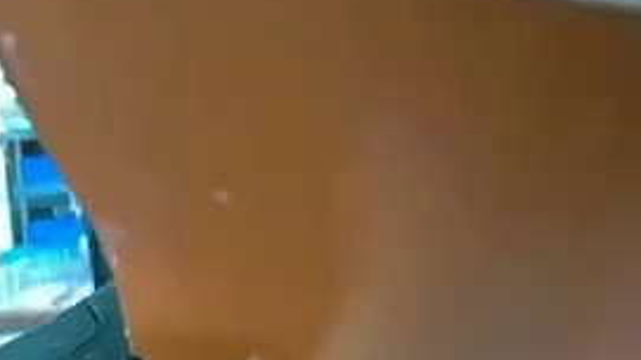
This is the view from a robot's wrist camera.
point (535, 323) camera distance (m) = 0.067
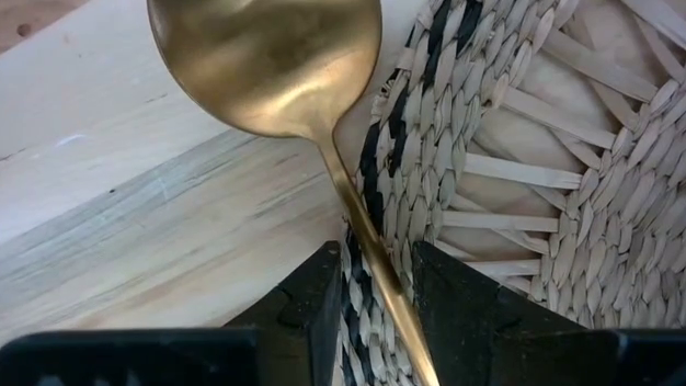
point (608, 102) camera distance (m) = 0.092
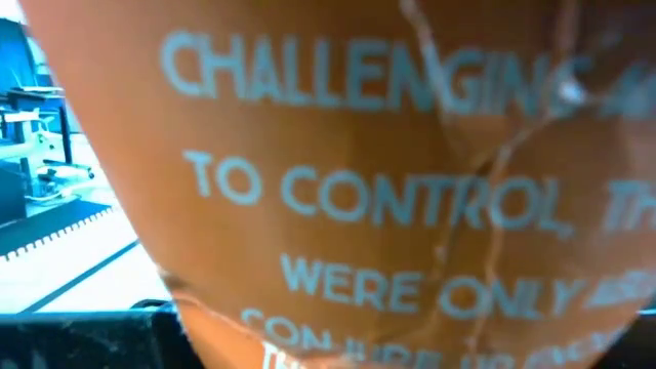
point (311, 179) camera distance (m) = 0.049
